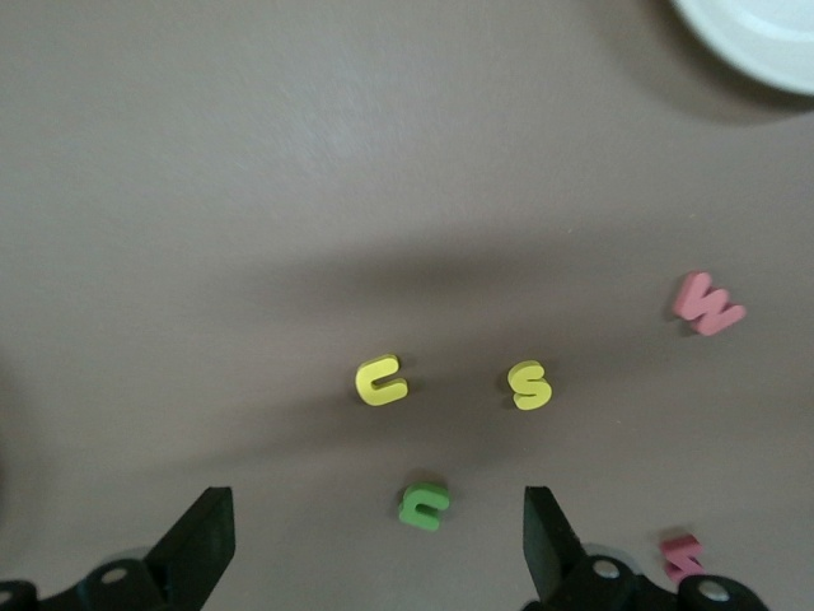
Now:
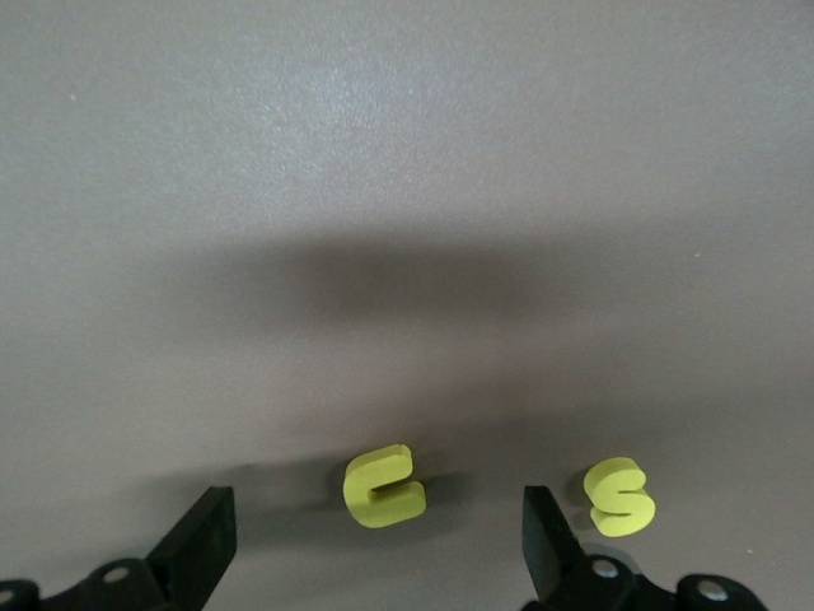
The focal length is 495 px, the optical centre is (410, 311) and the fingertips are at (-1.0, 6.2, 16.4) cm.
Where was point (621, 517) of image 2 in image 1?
[530, 397]
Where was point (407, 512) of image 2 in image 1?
[396, 395]
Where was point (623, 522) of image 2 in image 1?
[531, 400]
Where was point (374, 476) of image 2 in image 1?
[374, 372]
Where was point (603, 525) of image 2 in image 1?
[519, 402]
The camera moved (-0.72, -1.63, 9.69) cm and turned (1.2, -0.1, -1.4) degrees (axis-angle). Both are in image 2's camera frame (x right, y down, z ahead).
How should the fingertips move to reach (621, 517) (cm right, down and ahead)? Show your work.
Same point in image 1: (530, 397)
Lens distortion: small
Corrected for the turn = (530, 397) rotated by (-1.2, 0.1, 1.4) degrees = (529, 411)
Disparity in y = 411 − 517 = -106 px
Pixels from centre = 411 − 311 = 100 px
Depth = (focal length × move down − pixels from centre × move ahead) / disparity = (495 × (-1.63) − 100 × 9.69) / (-106) = (-806.85 − 969) / (-106) = -1775.85 / (-106) = 16.8 cm
Right of the camera = (x − centre x) × depth / focal length = (621 − 410) × 16.8 / 495 = 7.2 cm
Down from the camera = (y − centre y) × depth / focal length = (517 − 311) × 16.8 / 495 = 7.0 cm
Offset = (right, down, depth) − fingertips = (7.2, 7.0, 16.8) − (-1.0, 6.2, 16.4) = (8.2, 0.8, 0.4) cm
Between the fingers? no
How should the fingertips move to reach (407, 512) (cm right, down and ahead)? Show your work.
Same point in image 1: (396, 395)
Lens distortion: small
Corrected for the turn = (396, 395) rotated by (-1.2, 0.1, 1.4) degrees = (395, 405)
Disparity in y = 405 − 512 = -107 px
Pixels from centre = 405 − 311 = 94 px
Depth = (focal length × move down − pixels from centre × move ahead) / disparity = (495 × (-1.63) − 94 × 9.69) / (-107) = (-806.85 − 910.86) / (-107) = -1717.71 / (-107) = 16.1 cm
Right of the camera = (x − centre x) × depth / focal length = (407 − 410) × 16.1 / 495 = -0.1 cm
Down from the camera = (y − centre y) × depth / focal length = (512 − 311) × 16.1 / 495 = 6.5 cm
Offset = (right, down, depth) − fingertips = (-0.1, 6.5, 16.1) − (-1.0, 6.2, 16.4) = (0.9, 0.3, -0.3) cm
Between the fingers? yes
